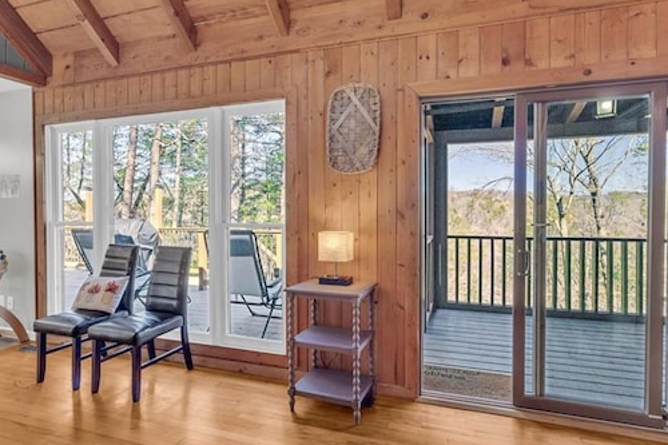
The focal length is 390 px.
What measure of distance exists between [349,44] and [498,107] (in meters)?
1.97

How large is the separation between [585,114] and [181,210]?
3.29m

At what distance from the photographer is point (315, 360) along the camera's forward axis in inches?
117

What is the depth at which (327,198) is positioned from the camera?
2953mm

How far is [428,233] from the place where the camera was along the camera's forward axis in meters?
4.27

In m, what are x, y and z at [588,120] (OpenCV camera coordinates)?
(1.62, -0.64, 2.37)

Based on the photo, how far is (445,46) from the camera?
2.58 m

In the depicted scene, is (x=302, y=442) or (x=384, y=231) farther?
(x=384, y=231)

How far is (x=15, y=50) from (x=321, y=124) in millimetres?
3163

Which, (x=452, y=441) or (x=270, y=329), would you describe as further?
(x=270, y=329)

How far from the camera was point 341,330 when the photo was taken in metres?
2.80

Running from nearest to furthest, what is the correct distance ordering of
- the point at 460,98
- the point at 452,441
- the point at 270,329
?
1. the point at 452,441
2. the point at 460,98
3. the point at 270,329

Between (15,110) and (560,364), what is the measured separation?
5.50 metres

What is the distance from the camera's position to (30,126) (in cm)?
420

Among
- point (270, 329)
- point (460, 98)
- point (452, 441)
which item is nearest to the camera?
point (452, 441)

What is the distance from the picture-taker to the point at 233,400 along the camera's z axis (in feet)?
9.21

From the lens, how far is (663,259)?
2.24m

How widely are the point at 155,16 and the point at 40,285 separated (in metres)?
2.92

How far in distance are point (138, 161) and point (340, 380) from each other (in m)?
2.75

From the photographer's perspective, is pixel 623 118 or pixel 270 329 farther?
pixel 270 329

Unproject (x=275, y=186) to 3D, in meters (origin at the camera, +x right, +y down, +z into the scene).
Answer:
(-0.47, -0.30, 3.30)

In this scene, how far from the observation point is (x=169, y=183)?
3.69 metres

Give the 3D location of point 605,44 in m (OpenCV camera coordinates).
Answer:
(1.63, -1.06, 2.22)
